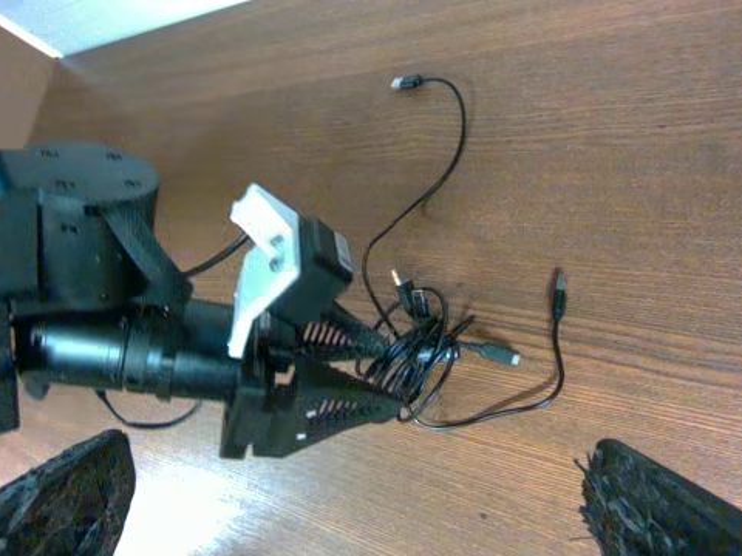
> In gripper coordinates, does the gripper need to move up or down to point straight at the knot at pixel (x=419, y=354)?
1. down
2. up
1.
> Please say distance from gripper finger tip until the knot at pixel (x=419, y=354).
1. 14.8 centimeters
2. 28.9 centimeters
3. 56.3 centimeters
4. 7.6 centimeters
2.
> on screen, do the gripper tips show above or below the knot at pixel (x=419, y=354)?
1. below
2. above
1.
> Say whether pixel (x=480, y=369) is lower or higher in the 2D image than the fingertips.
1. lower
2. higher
2.
